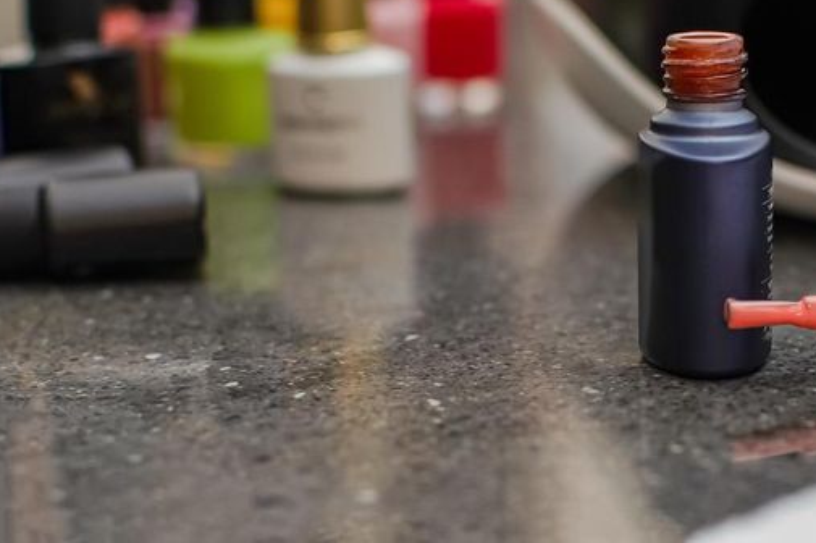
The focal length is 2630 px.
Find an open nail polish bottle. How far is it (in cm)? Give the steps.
Pixel: (702, 212)
Edges: (702, 377), (706, 33)
Apparent size = √((706 − 702)² + (377 − 33)²) = 344 px
Real size ≈ 6.1 cm
Distance from the camera = focal length × real size ÷ apparent size = 2630 × 6.1 ÷ 344 = 46.6 cm
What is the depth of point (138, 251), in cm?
54.8
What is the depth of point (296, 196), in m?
0.651
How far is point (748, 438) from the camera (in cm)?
44.4
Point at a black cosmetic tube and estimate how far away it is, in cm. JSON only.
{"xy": [29, 231], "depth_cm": 54.4}
